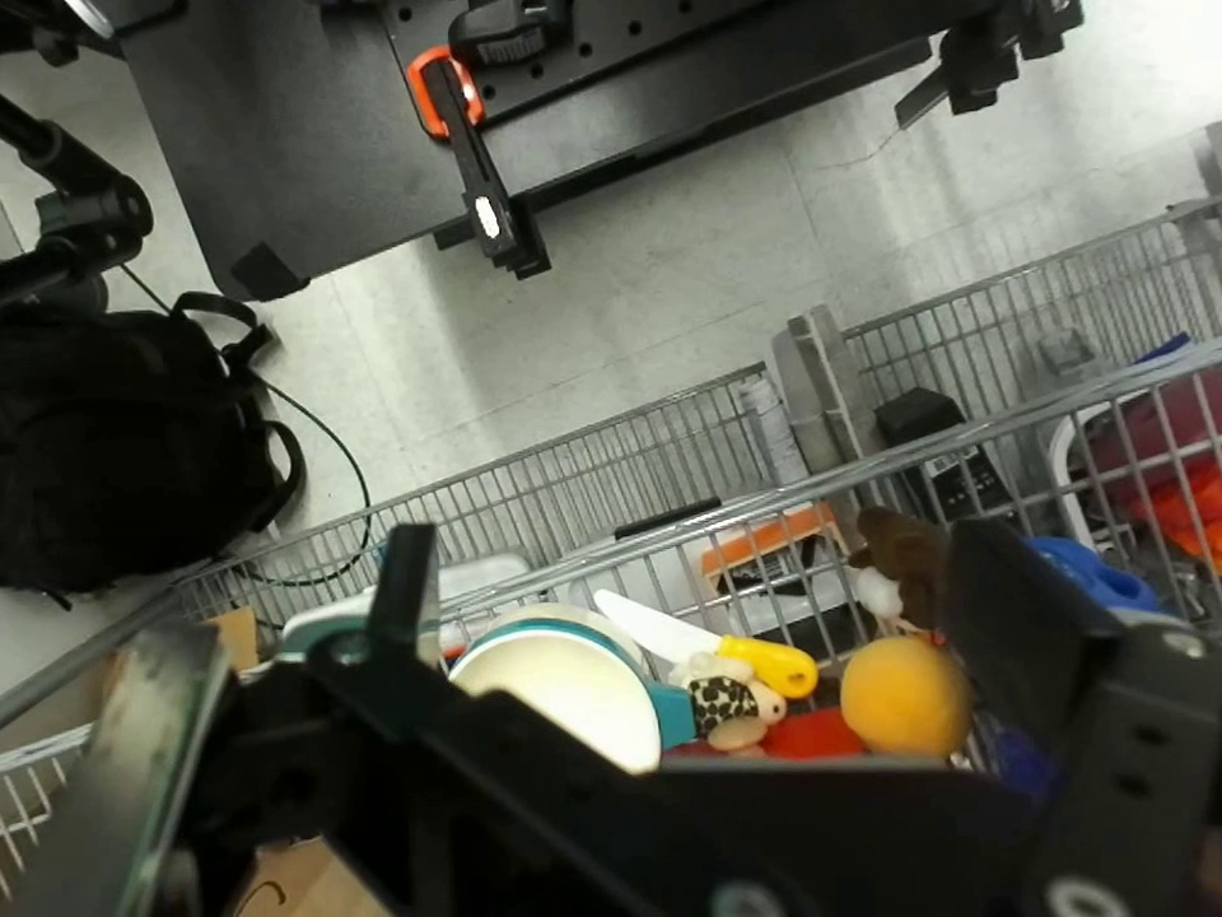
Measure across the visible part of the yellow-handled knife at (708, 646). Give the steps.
Real size ≈ 12.0 cm
Edges: (608, 616), (816, 680)
Size in the image = sqrt((816 - 608)^2 + (680 - 616)^2) = 218 px
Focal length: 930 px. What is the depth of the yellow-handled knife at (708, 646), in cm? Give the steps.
Depth = focal length * real size / size in the image = 930 * 12.0 / 218 = 51.2 cm
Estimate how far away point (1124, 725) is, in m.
0.09
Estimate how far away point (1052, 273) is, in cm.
106.5
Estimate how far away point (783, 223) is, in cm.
117.3
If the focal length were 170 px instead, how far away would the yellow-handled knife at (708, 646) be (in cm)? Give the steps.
Depth = focal length * real size / size in the image = 170 * 12.0 / 218 = 9.4 cm
